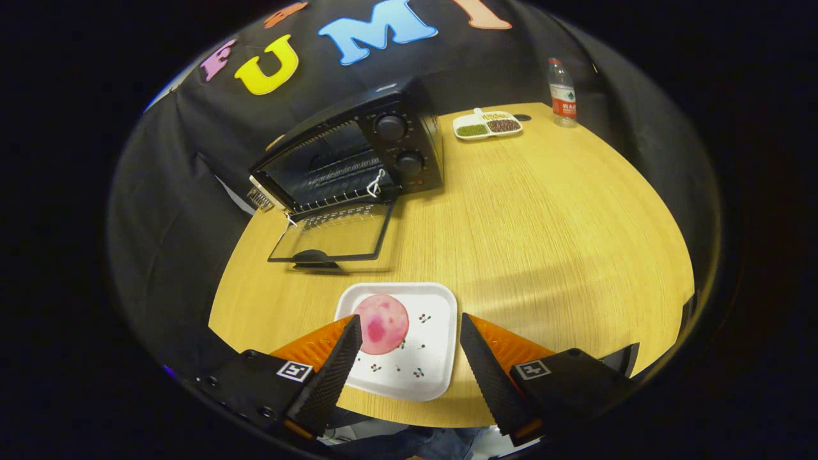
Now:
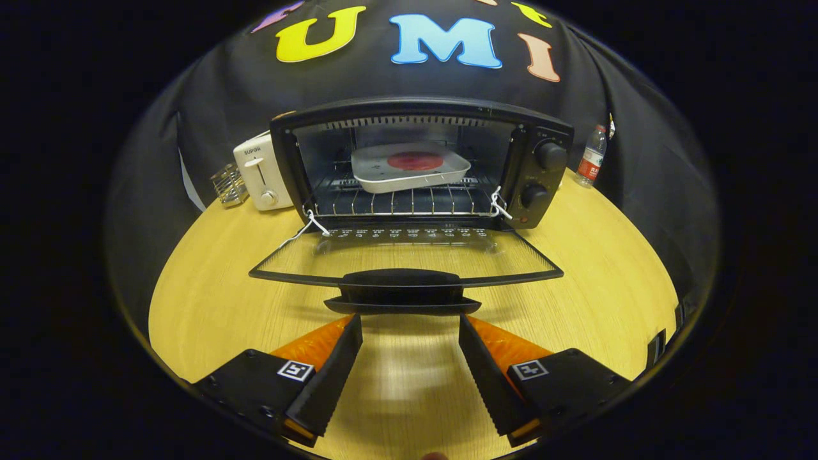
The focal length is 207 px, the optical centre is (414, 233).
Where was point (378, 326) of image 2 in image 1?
[321, 273]
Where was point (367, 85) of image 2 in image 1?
[334, 92]
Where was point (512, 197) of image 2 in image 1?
[395, 171]
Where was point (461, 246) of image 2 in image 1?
[378, 216]
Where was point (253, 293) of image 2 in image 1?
[275, 264]
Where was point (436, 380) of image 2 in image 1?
[337, 308]
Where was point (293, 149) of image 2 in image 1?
[267, 178]
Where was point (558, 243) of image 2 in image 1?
[476, 200]
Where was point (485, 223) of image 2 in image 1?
[393, 194]
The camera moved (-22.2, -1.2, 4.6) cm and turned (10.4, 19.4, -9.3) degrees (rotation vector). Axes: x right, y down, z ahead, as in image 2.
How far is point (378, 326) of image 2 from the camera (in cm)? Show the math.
Match in image 1: (321, 273)
Lens distortion: too large to triangulate
Depth ≈ 17.4 cm
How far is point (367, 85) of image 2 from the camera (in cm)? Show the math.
Match in image 1: (334, 92)
Lens distortion: too large to triangulate
Depth ≈ 45.6 cm
